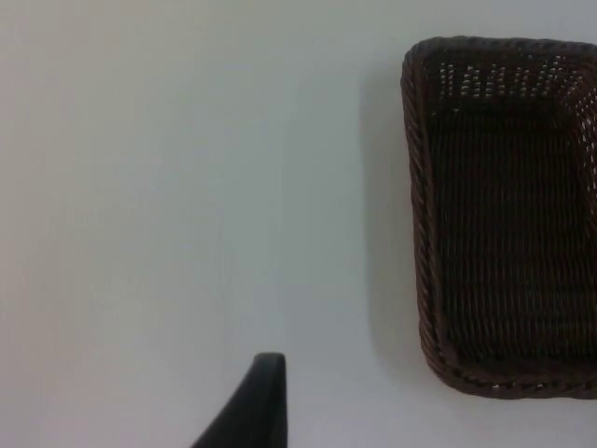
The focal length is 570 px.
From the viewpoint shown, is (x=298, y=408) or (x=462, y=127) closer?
(x=298, y=408)

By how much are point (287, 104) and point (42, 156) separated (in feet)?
0.72

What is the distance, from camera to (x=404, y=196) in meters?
0.50

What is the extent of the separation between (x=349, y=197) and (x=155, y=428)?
239mm

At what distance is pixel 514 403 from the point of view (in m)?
0.43

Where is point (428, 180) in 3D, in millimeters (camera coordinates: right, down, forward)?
(95, -40, 432)

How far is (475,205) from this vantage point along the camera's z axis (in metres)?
0.49

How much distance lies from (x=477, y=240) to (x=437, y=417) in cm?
14.8

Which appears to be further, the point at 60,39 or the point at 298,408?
the point at 60,39

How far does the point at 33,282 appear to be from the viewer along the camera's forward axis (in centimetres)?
44.5

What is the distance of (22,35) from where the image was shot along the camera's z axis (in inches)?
21.35

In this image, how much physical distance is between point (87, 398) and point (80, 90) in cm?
27.4

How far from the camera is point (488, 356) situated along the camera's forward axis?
0.43m

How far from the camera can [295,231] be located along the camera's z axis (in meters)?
0.48

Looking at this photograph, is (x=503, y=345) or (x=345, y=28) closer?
(x=503, y=345)

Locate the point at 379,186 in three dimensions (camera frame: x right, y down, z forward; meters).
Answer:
(0.068, -0.042, 0.501)

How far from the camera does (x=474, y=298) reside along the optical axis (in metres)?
0.46
